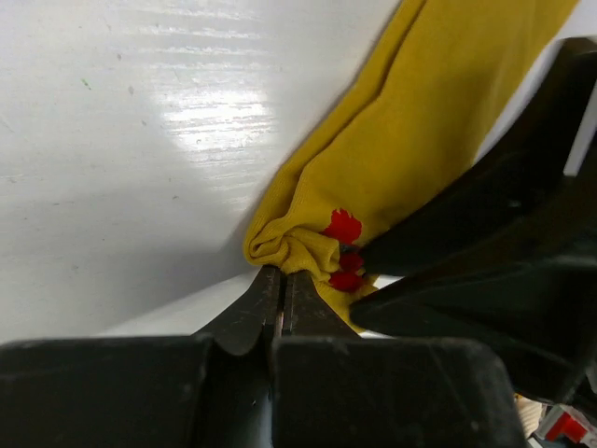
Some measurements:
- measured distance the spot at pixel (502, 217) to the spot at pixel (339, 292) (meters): 0.074
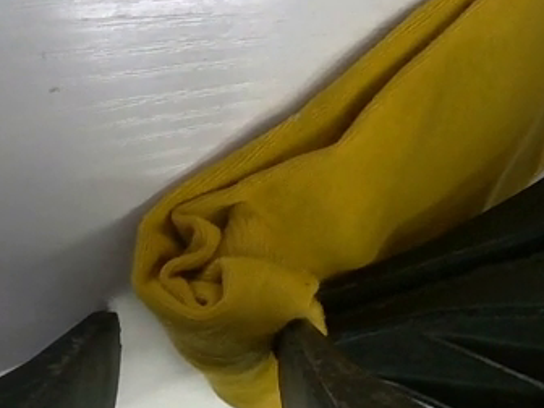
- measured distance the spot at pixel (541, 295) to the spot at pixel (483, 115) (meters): 0.049
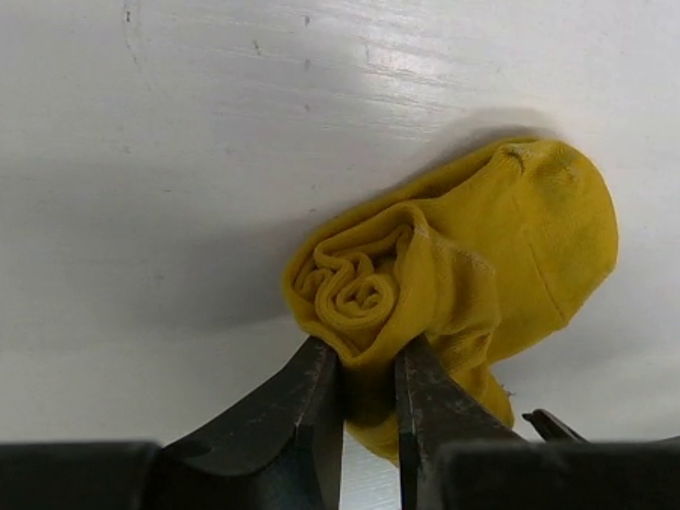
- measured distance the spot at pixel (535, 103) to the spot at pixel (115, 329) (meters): 0.113
